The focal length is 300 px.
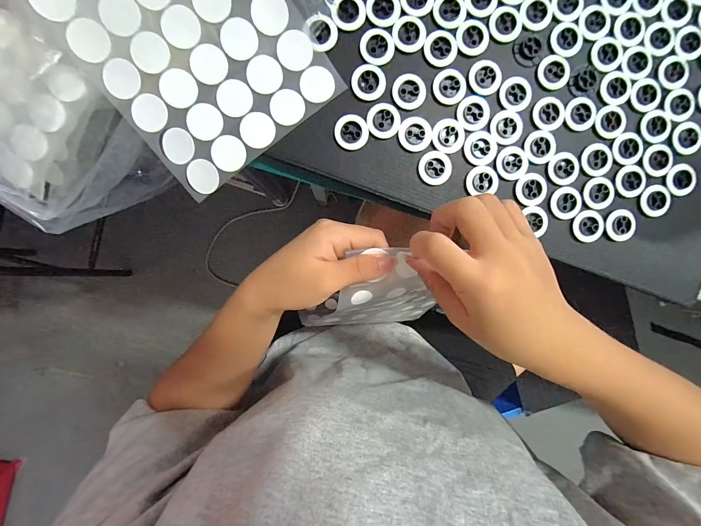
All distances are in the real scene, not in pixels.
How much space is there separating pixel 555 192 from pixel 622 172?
65 mm

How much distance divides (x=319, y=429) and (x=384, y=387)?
0.278ft

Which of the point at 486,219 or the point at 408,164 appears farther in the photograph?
the point at 408,164

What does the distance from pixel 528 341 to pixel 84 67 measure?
377 millimetres

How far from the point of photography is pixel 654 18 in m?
0.260

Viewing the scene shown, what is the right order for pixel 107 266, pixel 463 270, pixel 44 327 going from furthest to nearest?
1. pixel 44 327
2. pixel 107 266
3. pixel 463 270

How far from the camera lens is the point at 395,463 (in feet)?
0.640

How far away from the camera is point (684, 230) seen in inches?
10.88

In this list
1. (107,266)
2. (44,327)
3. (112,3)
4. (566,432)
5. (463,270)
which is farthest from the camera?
(44,327)

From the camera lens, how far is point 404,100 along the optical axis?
250 mm

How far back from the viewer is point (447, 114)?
0.834 ft

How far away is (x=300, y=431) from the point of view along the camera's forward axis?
0.196 meters

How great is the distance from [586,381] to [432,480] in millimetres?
120

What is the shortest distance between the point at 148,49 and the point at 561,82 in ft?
1.125

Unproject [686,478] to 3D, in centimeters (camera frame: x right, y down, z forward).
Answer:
(23.8, 15.2, 20.9)

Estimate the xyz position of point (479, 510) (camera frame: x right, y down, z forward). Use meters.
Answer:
(0.081, 0.155, 0.186)

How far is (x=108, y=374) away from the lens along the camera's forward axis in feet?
3.297

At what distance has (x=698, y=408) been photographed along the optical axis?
22.2cm

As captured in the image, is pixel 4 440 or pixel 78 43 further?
pixel 4 440

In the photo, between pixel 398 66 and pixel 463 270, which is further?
pixel 398 66

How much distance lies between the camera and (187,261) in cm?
101.5

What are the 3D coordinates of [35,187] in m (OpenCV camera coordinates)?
(-0.280, -0.067, 0.263)

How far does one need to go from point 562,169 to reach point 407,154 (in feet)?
0.460
